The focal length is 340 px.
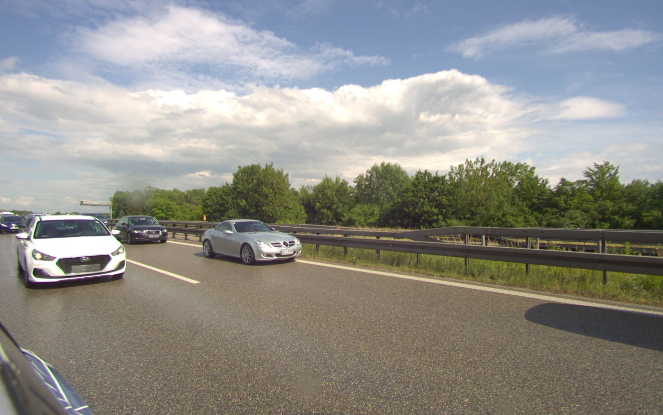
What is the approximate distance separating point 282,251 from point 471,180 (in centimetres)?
3709

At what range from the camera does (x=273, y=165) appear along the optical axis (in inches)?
2399

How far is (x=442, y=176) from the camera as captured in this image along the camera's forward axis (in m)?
35.6

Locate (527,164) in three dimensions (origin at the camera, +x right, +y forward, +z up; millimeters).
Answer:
(25228, 43160, 5118)

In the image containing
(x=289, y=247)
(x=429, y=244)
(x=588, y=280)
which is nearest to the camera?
(x=588, y=280)

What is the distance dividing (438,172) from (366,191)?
12.0 meters

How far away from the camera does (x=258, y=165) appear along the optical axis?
6823 centimetres

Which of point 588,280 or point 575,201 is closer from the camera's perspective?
point 588,280

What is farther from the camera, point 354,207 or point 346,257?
point 354,207

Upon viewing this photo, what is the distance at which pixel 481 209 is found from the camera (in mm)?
34289

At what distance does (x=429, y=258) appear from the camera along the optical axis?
9.24 metres

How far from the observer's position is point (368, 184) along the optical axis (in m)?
47.5

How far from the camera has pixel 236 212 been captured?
214 ft

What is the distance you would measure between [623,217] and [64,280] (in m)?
35.1

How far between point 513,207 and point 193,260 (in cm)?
3014

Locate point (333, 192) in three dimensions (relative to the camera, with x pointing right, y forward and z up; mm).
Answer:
(994, 47786, 1894)

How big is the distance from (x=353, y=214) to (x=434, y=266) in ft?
114

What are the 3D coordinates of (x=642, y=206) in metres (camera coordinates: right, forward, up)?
(23.25, 25.34, -0.05)

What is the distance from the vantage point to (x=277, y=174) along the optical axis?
2380 inches

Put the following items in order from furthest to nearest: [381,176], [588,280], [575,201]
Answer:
[381,176] > [575,201] > [588,280]

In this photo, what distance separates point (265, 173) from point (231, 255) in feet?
177

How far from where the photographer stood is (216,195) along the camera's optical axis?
6870 centimetres

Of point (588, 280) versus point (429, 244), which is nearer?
point (588, 280)
